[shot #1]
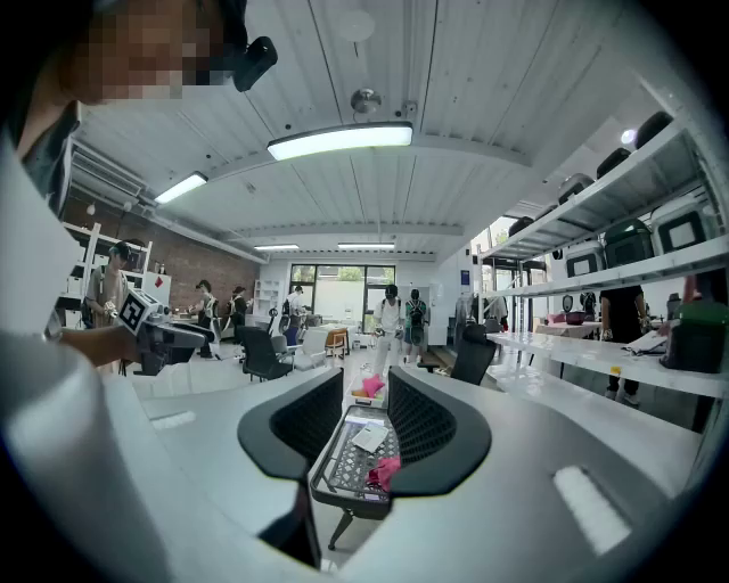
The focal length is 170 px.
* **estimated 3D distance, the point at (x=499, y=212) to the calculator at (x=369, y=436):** 286 centimeters.
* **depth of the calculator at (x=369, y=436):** 64 centimeters.
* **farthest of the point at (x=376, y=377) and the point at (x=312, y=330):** The point at (x=312, y=330).
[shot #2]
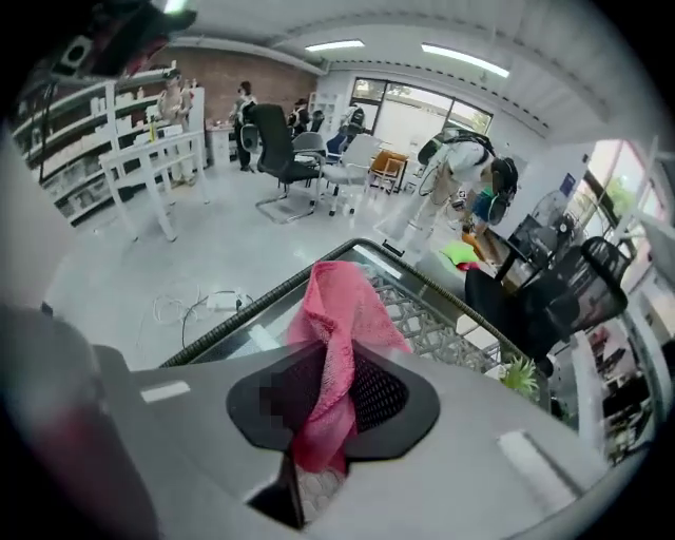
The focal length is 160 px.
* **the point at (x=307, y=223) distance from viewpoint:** 154 centimeters.
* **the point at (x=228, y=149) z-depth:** 248 centimeters.
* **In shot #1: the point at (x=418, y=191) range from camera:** 222 centimeters.
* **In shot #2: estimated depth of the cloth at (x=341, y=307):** 12 centimeters.
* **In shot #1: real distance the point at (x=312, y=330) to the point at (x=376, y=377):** 123 centimeters.
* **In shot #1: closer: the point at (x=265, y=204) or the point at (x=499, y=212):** The point at (x=499, y=212).
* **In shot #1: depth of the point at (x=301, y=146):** 111 centimeters.
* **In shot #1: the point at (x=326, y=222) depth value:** 327 centimeters.
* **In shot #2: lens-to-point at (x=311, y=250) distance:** 127 centimeters.
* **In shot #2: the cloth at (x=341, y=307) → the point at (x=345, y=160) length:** 199 centimeters.
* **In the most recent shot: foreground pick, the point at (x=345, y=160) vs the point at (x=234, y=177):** The point at (x=345, y=160).
